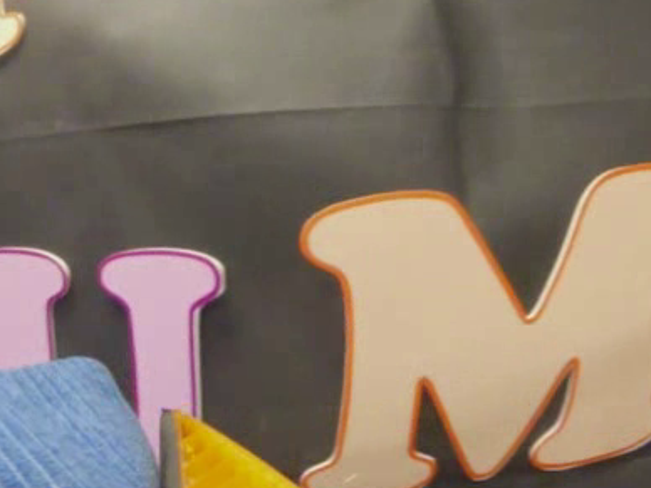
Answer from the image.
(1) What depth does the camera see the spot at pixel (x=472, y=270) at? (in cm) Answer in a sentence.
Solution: Along the camera's viewing axis, the spot at pixel (x=472, y=270) is 40.6 cm out.
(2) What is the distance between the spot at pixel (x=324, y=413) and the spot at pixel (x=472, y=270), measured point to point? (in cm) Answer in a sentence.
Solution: As the crow flies, the spot at pixel (x=324, y=413) to the spot at pixel (x=472, y=270) is 17.3 cm.
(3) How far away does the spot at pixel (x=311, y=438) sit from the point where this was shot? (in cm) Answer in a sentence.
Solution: The spot at pixel (x=311, y=438) appears at a camera distance of 43.1 cm.
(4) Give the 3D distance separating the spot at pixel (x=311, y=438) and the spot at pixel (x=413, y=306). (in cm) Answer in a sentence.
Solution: The vector from the spot at pixel (x=311, y=438) to the spot at pixel (x=413, y=306) has a length of 15.1 cm.
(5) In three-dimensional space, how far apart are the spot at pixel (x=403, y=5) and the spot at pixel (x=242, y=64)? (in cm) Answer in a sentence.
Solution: A string stretched from the spot at pixel (x=403, y=5) to the spot at pixel (x=242, y=64) would measure 16.9 cm.
